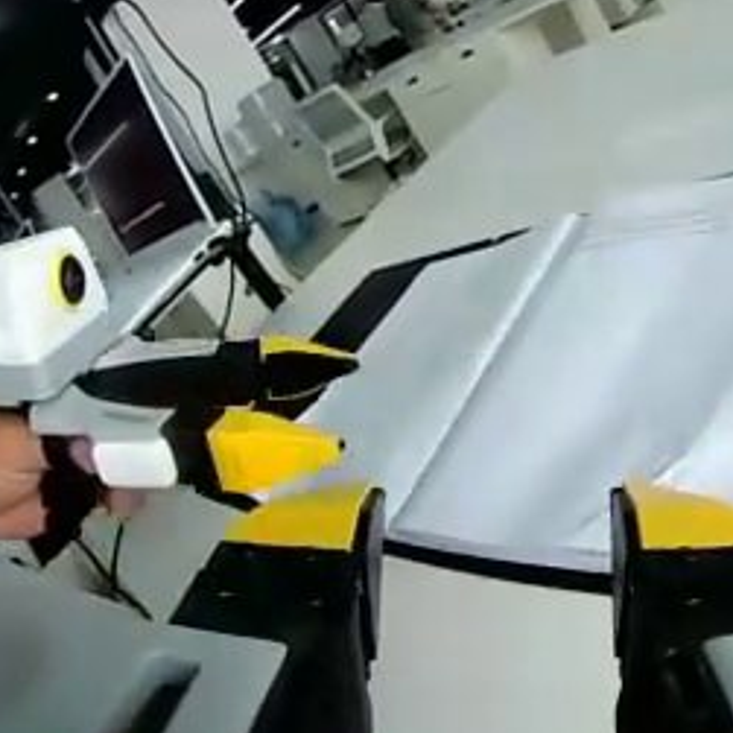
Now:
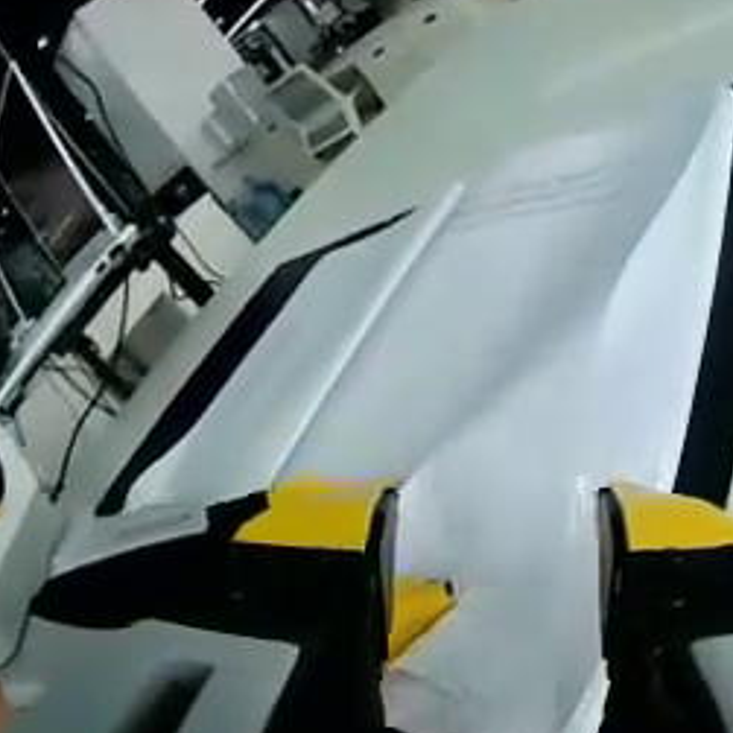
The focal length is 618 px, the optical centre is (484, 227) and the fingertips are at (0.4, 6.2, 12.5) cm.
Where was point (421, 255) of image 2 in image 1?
[549, 271]
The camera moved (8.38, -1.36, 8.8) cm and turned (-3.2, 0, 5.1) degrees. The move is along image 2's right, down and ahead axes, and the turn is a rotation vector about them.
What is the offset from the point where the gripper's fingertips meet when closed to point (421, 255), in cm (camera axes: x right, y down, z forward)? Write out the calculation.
Match in image 1: (549, 271)
Lens distortion: small
Without the rotation = (549, 271) rotated by (3.2, 0, -5.1) degrees = (551, 231)
Parallax in x = 551 - 421 = 130 px
Pixels from centre = 551 - 484 = 67 px
Depth = (focal length × move right - pixels from centre × move ahead) / parallax = (618 × 8.38 - 67 × 8.8) / 130 = (5178.84 - 589.6) / 130 = 4589.24 / 130 = 35.3 cm
Right of the camera = (x - centre x) × depth / focal length = (421 - 484) × 35.3 / 618 = -3.6 cm
Down from the camera = (y - centre y) × depth / focal length = (255 - 227) × 35.3 / 618 = 1.6 cm
From the fingertips = (right, down, depth) - fingertips = (-3.6, 1.6, 35.3) - (0.4, 6.2, 12.5) = (-4.0, -4.6, 22.8) cm
Would the fingertips close on that exact spot? no
